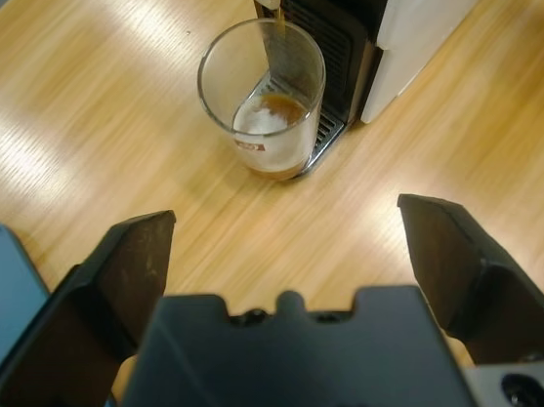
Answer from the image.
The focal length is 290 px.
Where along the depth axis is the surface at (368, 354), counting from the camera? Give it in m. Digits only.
0.045
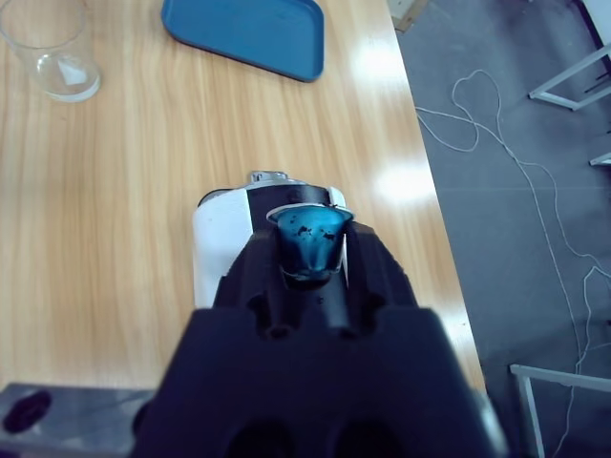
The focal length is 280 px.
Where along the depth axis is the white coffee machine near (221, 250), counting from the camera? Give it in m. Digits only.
0.153
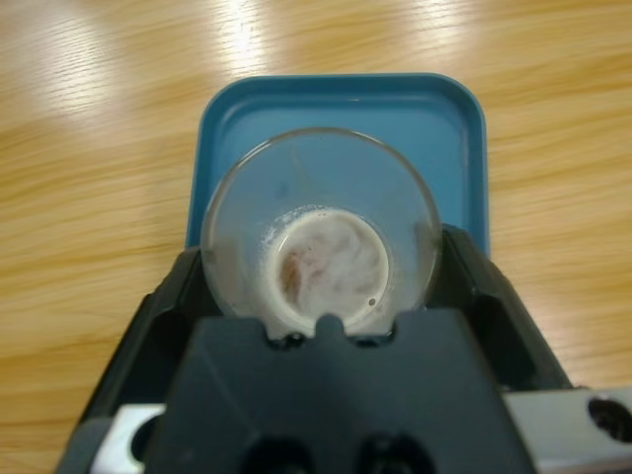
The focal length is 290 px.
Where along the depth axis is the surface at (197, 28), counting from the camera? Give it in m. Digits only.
0.212
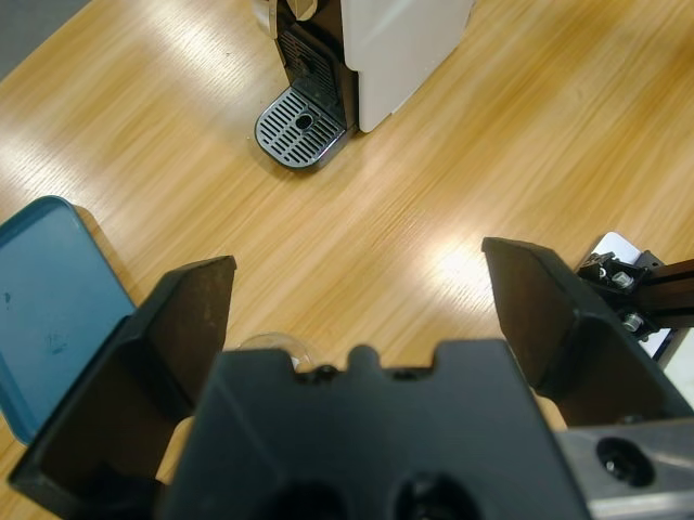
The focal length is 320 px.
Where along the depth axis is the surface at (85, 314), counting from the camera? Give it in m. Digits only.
0.342
